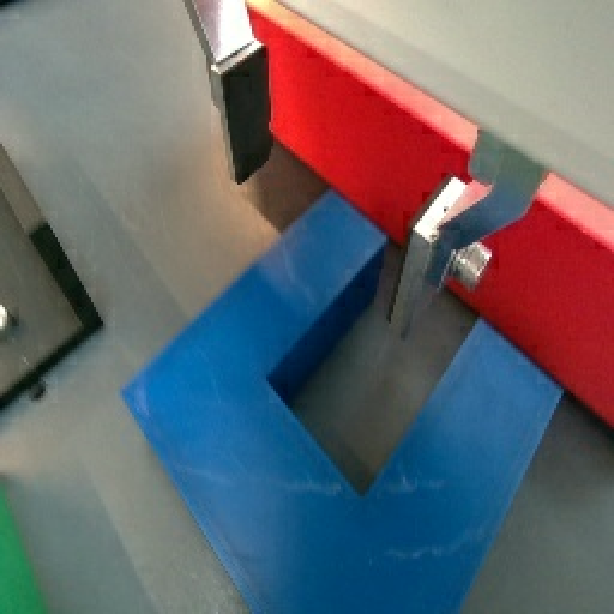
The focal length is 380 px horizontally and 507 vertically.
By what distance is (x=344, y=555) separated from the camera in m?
0.10

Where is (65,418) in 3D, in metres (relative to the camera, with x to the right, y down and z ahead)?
(-0.091, 0.033, 0.144)

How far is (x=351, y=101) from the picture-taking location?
6.41 inches

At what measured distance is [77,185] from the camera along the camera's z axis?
20.2cm

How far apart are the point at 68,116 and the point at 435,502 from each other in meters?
0.26

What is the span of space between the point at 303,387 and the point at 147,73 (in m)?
0.20

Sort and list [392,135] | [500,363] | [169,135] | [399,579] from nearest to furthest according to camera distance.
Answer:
[399,579] → [500,363] → [392,135] → [169,135]

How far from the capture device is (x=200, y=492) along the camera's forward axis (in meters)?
0.10

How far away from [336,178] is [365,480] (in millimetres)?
113

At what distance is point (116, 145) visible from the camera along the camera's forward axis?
218 mm

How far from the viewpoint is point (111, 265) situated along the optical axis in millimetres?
178

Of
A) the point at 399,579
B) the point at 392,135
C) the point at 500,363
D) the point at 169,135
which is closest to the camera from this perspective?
the point at 399,579

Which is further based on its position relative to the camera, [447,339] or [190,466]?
[447,339]

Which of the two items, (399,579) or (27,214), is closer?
(399,579)

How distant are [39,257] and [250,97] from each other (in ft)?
0.37

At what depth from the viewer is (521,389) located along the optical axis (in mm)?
118

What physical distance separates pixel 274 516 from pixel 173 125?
19.0 cm

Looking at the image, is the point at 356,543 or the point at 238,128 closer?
the point at 356,543

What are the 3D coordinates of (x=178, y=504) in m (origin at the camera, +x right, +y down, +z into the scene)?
(-0.043, 0.052, 0.130)

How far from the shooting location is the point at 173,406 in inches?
4.50

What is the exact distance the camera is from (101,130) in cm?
22.4

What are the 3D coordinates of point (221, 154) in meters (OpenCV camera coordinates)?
(-0.045, -0.065, 0.215)

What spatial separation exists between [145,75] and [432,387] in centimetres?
23.5
